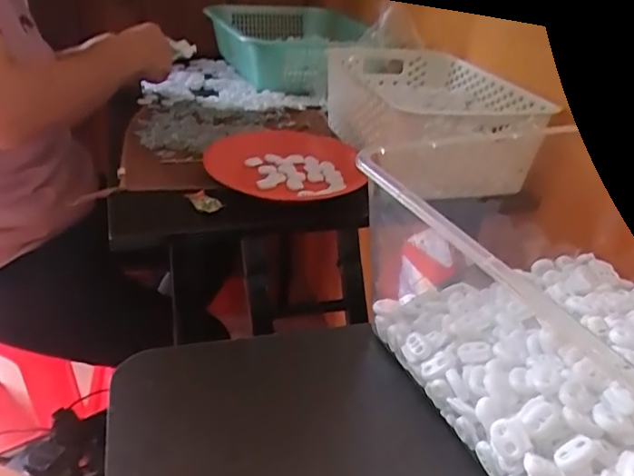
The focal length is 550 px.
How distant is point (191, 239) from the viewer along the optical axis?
56.4 centimetres

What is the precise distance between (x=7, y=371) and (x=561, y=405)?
136.8 centimetres

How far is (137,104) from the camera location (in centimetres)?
91.4

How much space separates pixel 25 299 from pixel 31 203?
14.3 centimetres

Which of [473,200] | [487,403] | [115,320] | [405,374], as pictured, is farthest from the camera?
[115,320]

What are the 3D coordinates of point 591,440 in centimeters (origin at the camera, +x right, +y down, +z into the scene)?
(14.8, 10.9, 29.7)

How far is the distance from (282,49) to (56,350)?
0.632 metres

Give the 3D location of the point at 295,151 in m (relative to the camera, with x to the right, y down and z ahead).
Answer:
(-0.029, -0.116, 0.736)

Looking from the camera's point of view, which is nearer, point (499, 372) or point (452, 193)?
point (499, 372)

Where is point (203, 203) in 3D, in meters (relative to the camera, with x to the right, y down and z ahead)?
(-0.123, -0.038, 0.596)

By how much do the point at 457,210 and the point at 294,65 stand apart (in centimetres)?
48.6

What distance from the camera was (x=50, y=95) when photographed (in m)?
0.654

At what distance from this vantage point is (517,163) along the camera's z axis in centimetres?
65.5

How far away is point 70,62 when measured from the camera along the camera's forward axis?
0.651 meters

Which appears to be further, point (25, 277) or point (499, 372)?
point (25, 277)

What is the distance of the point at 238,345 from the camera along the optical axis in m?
0.399

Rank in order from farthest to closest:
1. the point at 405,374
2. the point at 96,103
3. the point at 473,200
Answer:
the point at 96,103 → the point at 473,200 → the point at 405,374

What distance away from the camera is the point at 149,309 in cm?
84.5

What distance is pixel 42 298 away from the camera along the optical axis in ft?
2.656

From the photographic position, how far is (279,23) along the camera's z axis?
4.548ft

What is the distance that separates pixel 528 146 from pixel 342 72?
0.347 meters

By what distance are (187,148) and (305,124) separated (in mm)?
216

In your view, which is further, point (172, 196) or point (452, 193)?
point (452, 193)
